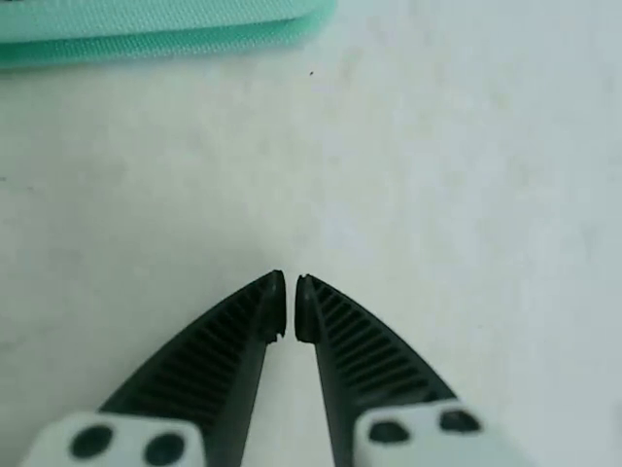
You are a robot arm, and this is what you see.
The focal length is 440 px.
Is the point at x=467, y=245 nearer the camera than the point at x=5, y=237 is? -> No
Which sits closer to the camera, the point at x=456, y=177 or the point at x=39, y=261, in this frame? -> The point at x=39, y=261, it seems.
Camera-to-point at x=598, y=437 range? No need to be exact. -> 178 millimetres or so.
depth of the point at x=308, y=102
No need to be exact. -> The depth is 160 millimetres.
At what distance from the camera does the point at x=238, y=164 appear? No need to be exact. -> Close to 155 millimetres.
